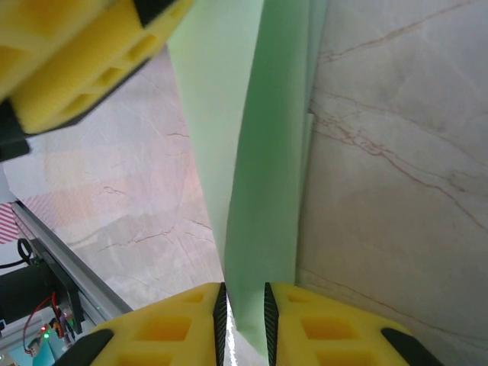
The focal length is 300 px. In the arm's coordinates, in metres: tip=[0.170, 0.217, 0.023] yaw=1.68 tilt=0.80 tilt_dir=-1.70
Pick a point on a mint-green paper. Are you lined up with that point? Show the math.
Mint-green paper: at (245, 55)
Spot straight below the gripper: (272, 279)
Offset right in the image ≈ -0.010 m
Offset up in the image ≈ 0.072 m
Image right, in the arm's axes = (cos(yaw), sin(yaw)) = (cos(1.68), sin(1.68)) = (-0.109, 0.994)
Image up, in the arm's axes = (-sin(yaw), cos(yaw)) = (-0.994, -0.109)
Move = offset right × image right + offset up × image up = -0.010 × (-0.109, 0.994) + 0.072 × (-0.994, -0.109) = (-0.070, -0.018) m
Target = tip + move = (0.170, 0.217) + (-0.070, -0.018) = (0.100, 0.199) m
Length of the move = √((-0.070)² + (-0.018)²) = 0.072 m
Lined up (within 0.02 m)? 0.072 ≥ 0.02, so no
